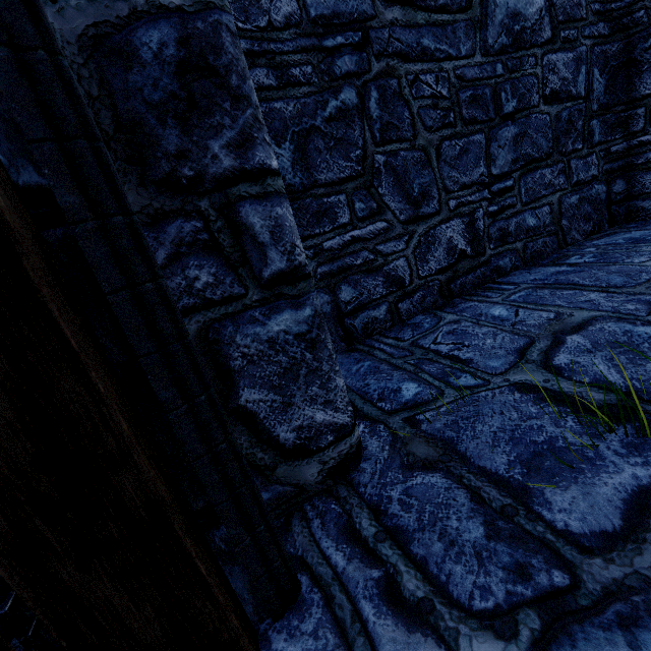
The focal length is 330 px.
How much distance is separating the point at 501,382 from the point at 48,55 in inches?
101

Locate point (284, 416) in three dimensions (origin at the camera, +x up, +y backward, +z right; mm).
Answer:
(-447, -1600, -202)

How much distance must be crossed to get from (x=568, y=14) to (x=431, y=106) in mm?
2386

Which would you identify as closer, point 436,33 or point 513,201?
point 436,33

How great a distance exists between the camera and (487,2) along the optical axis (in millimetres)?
3482

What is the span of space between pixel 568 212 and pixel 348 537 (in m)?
5.19

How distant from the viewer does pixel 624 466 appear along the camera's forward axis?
1.42m

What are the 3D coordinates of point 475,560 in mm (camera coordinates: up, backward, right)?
(-900, -1244, 573)

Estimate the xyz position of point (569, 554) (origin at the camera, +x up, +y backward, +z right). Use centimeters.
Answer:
(-83, -117, 88)

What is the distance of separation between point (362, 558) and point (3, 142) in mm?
1774

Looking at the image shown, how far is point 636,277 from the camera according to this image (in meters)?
3.14

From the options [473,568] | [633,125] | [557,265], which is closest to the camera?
[473,568]

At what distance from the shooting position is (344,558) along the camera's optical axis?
4.58 feet

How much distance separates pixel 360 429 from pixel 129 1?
2276 millimetres

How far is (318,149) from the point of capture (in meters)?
3.05

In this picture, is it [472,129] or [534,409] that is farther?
[472,129]

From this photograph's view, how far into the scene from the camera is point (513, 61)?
3.75m

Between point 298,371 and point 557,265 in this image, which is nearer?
point 298,371

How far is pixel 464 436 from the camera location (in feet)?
6.08

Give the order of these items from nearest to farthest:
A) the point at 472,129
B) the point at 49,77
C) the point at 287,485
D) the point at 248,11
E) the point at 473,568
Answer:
1. the point at 49,77
2. the point at 473,568
3. the point at 287,485
4. the point at 248,11
5. the point at 472,129

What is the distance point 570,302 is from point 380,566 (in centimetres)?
293

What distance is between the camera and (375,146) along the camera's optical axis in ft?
10.7

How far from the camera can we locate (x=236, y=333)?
1.44m
